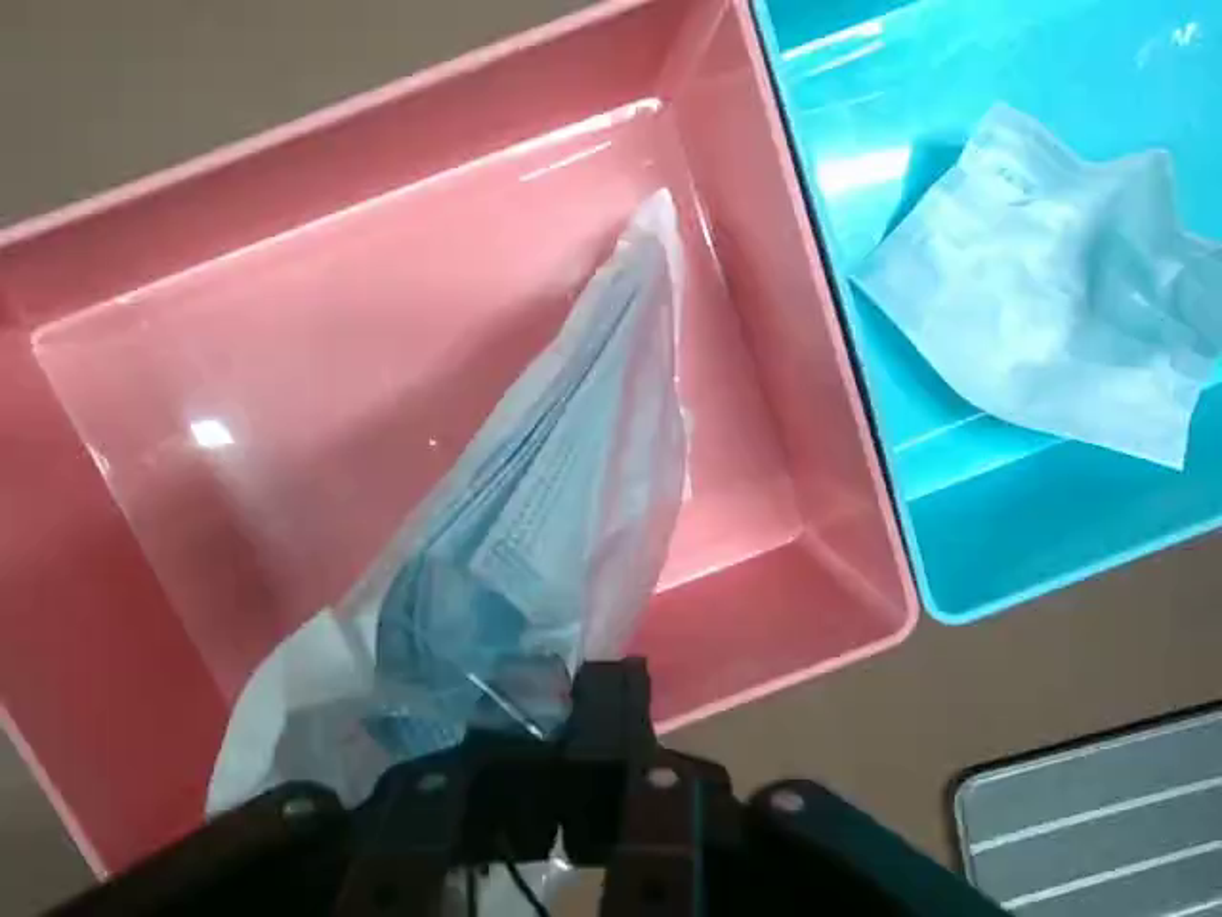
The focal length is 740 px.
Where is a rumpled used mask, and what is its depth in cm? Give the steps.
Position in the image: (1058, 325)
Endpoints: (1005, 420), (1080, 160)
Size in the image = √((1080 − 1005)² + (420 − 160)²) = 271 px
Actual size ≈ 11.7 cm
Distance = focal length × actual size ÷ size in the image = 740 × 11.7 ÷ 271 = 31.9 cm
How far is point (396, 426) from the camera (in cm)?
34.0
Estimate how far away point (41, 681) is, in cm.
26.7
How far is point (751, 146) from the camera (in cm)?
25.4
